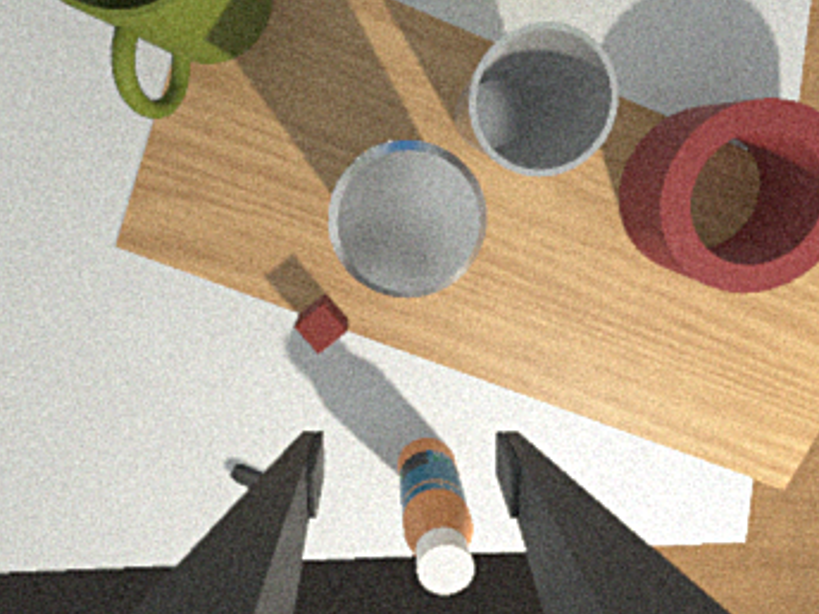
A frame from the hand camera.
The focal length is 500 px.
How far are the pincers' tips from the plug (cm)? 26.3 cm.
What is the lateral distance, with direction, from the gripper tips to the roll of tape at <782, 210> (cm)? Right: 23.6 cm.
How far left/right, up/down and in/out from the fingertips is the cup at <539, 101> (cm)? Right: 8.2 cm, then up: 11.0 cm, then forward: 17.7 cm.
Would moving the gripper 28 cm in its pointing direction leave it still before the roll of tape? No.
